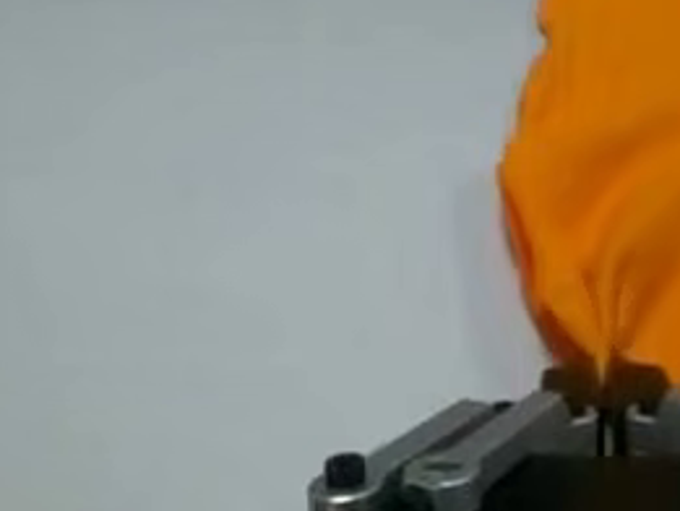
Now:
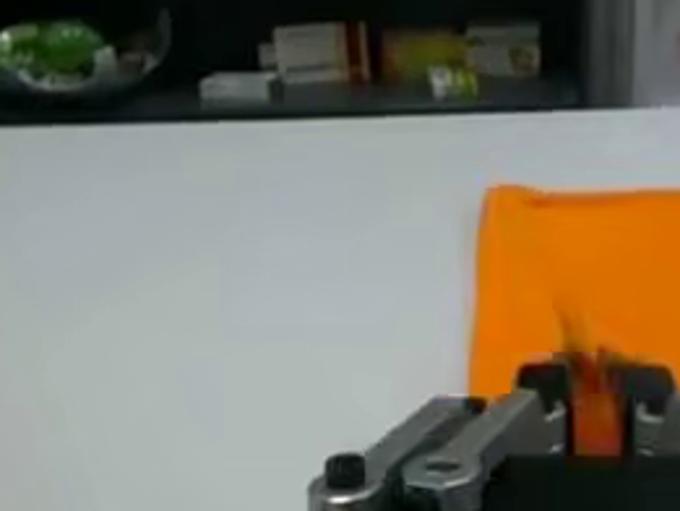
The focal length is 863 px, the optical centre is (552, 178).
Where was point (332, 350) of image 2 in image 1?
[411, 40]
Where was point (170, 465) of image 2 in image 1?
[284, 93]
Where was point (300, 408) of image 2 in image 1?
[385, 70]
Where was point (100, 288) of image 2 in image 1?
out of view
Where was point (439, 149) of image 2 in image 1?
out of view
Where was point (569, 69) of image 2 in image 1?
out of view
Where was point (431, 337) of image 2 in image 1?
[492, 39]
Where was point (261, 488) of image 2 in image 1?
[354, 111]
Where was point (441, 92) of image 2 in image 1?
out of view
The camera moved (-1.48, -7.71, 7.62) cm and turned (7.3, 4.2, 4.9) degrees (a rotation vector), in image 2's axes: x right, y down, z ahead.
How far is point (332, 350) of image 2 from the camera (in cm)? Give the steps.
In image 1: (411, 40)
Lens distortion: small
Corrected for the turn = (411, 40) rotated by (-7.3, -4.2, -4.9) degrees = (340, 165)
Disparity in y = 165 − 350 = -185 px
Pixels from centre = 165 − 178 = -13 px
Depth = (focal length × move down − pixels from centre × move ahead) / disparity = (863 × (-7.71) − (-13) × 7.62) / (-185) = (-6653.73 − (-99.06)) / (-185) = -6554.67 / (-185) = 35.4 cm
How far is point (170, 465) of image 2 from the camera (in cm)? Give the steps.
In image 1: (284, 93)
Lens distortion: small
Corrected for the turn = (284, 93) rotated by (-7.3, -4.2, -4.9) degrees = (212, 229)
Disparity in y = 229 − 465 = -236 px
Pixels from centre = 229 − 178 = 51 px
Depth = (focal length × move down − pixels from centre × move ahead) / disparity = (863 × (-7.71) − 51 × 7.62) / (-236) = (-6653.73 − 388.62) / (-236) = -7042.35 / (-236) = 29.8 cm
